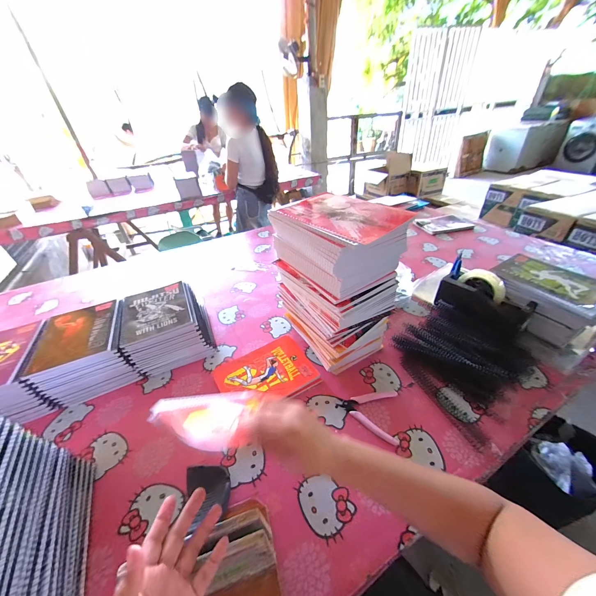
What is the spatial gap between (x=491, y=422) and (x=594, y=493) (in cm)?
68.8

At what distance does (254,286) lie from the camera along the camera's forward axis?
0.876m

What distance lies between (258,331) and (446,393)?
462 millimetres

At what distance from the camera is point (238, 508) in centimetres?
38.6

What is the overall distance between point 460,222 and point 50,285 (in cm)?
179.2

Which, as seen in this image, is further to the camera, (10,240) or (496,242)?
(10,240)

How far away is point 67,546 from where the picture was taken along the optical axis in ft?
1.093

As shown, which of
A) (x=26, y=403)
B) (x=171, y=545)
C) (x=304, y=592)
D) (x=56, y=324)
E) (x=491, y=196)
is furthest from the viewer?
(x=491, y=196)

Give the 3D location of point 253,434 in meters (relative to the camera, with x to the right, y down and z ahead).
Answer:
(-0.047, 0.145, 0.267)

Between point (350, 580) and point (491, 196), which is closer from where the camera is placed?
point (350, 580)

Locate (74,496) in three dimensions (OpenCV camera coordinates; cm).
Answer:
(-33.7, 30.0, 38.0)

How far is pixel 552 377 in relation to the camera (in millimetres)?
530

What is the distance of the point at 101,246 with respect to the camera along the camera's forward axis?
2023 mm

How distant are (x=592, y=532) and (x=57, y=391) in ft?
5.764

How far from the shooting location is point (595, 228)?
1.323 m

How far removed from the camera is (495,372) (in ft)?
1.669

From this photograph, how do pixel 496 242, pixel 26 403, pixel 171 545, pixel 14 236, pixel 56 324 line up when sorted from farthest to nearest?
pixel 14 236 → pixel 496 242 → pixel 56 324 → pixel 26 403 → pixel 171 545

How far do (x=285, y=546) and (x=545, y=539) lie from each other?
30.1cm

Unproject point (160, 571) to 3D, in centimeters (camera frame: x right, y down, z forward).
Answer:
(-12.8, 25.5, 23.6)

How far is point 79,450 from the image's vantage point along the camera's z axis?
1.555ft

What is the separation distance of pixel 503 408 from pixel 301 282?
45.6cm

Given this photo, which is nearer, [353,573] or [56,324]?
[353,573]

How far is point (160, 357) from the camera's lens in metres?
0.580
